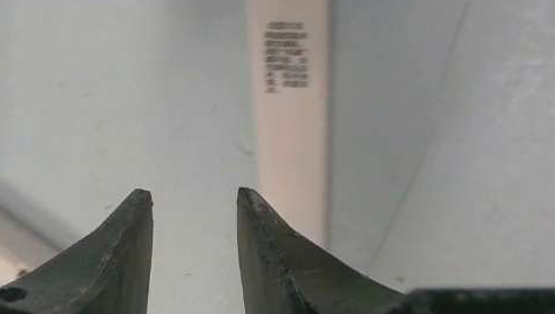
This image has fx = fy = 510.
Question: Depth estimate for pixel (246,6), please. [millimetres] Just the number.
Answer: 181

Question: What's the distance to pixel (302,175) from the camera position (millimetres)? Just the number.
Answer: 209

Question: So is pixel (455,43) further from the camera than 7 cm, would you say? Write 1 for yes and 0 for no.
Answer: 1

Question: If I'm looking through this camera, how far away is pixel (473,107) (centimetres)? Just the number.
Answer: 18

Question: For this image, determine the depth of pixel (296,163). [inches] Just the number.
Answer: 8

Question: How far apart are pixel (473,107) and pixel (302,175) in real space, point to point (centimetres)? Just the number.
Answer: 7

